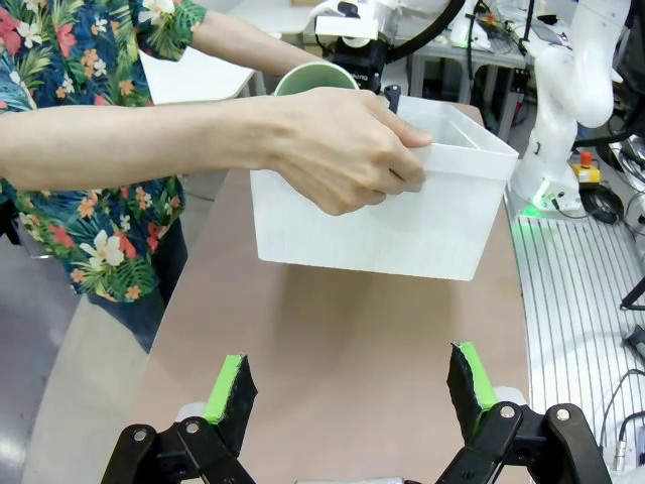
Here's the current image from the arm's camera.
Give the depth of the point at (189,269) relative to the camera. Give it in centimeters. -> I'd estimate 64.1 centimeters.
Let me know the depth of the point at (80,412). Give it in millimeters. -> It's 1304 millimeters away.
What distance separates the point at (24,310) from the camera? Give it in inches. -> Approximately 65.8 inches.
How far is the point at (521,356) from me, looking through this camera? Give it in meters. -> It's about 0.503 meters away.
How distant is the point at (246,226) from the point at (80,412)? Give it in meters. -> The distance is about 1.404 meters.
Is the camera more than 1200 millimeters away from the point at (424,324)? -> No.
